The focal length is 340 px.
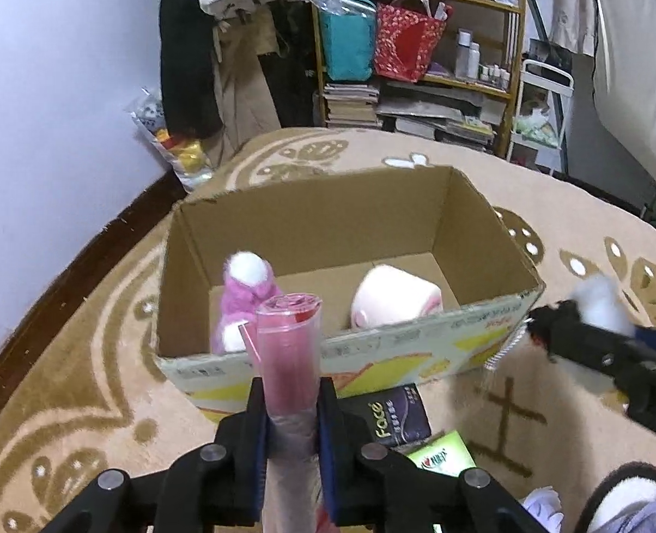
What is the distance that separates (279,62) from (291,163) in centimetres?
78.2

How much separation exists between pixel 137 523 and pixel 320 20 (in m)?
1.205

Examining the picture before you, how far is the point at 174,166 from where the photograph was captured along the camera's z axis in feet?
3.703

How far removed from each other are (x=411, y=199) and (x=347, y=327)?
0.127m

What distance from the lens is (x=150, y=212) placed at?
3.847 feet

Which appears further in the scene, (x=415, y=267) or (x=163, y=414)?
(x=415, y=267)

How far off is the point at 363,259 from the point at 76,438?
1.091 feet

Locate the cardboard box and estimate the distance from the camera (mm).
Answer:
(406, 344), 188 mm

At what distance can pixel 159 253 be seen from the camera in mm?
382

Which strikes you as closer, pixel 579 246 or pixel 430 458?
pixel 430 458

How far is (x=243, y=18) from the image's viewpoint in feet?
2.732

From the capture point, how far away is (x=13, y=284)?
2.235ft

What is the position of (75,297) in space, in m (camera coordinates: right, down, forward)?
(-0.848, 0.083, 0.901)

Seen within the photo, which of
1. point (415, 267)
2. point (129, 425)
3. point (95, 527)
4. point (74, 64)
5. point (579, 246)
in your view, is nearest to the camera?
point (95, 527)

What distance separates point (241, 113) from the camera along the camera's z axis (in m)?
1.074

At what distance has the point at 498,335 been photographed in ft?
0.723

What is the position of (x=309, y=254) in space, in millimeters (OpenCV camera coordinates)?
(-18, -11, 316)

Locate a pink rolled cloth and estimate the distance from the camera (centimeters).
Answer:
(289, 382), 9.6 centimeters

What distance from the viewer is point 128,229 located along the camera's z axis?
108.6 centimetres
